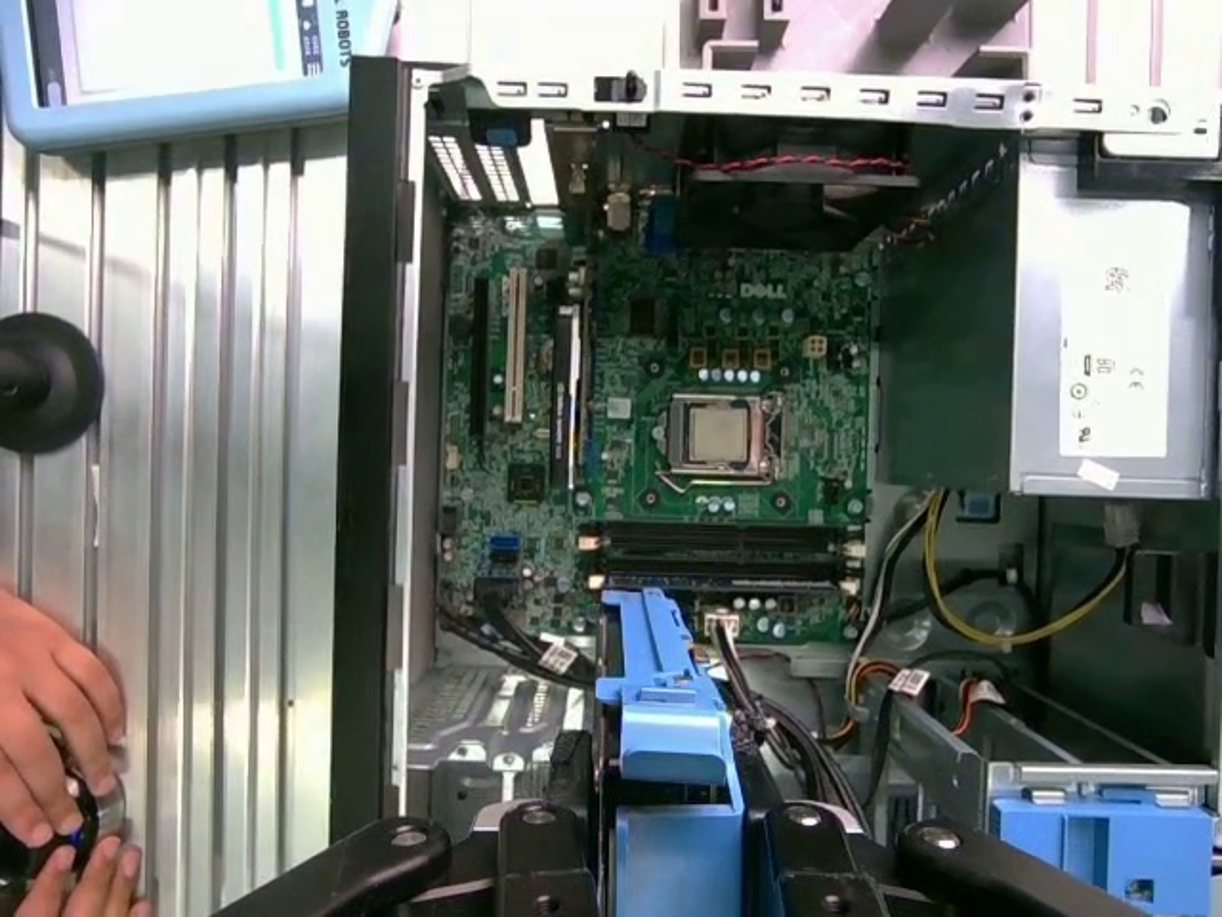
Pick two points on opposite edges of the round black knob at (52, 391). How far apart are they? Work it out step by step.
Physical span ≈ 8.2 cm
Endpoints: (52, 316), (52, 453)
Span in pixels = 453 - 316 = 137 px
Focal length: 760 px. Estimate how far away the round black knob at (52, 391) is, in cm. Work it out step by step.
Depth = focal length · physical span / span in pixels = 760 · 8.2 / 137 = 45.5 cm
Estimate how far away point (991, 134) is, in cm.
28.7
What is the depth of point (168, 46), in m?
0.420
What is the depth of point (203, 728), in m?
0.453
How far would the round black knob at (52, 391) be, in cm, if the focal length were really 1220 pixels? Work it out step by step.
Depth = focal length · physical span / span in pixels = 1220 · 8.2 / 137 = 73.0 cm
